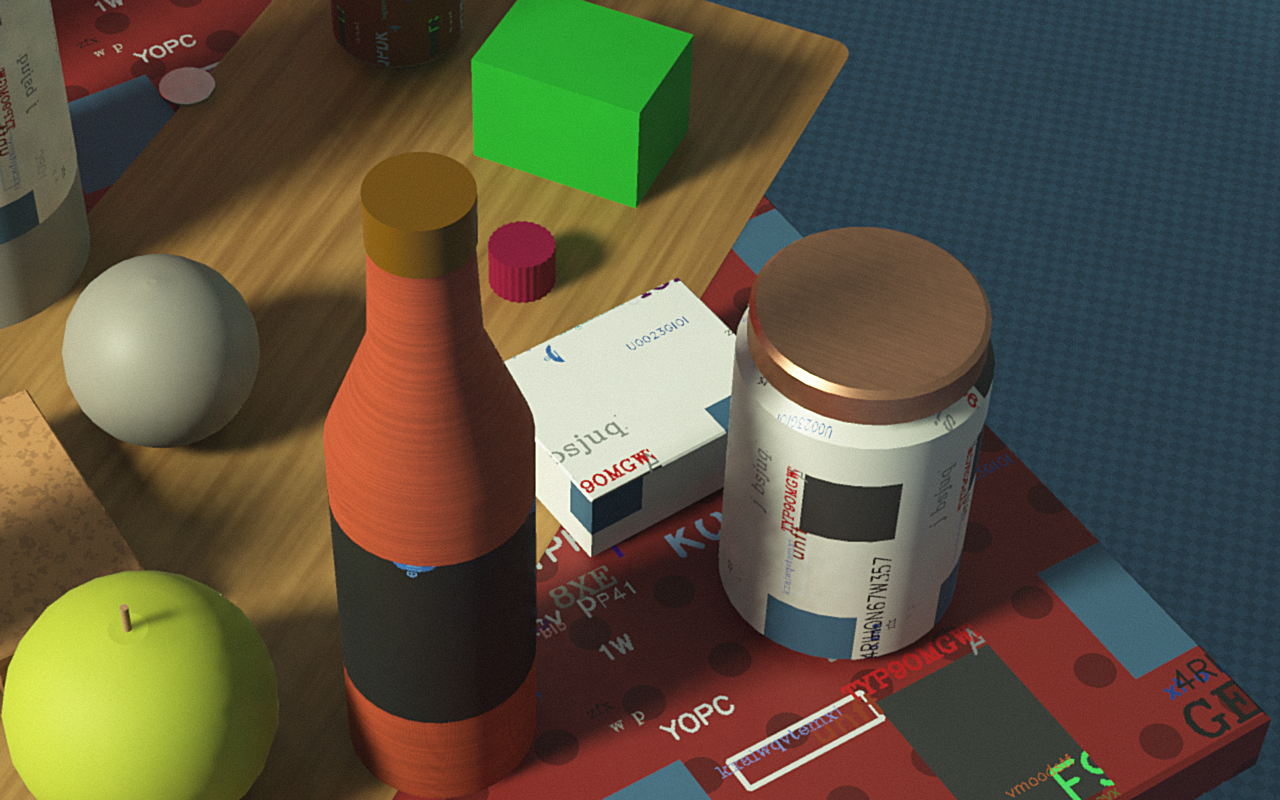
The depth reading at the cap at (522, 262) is ninety-seven centimetres.
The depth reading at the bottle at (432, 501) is seventy-three centimetres.
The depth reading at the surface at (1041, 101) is two hundred twenty-one centimetres.
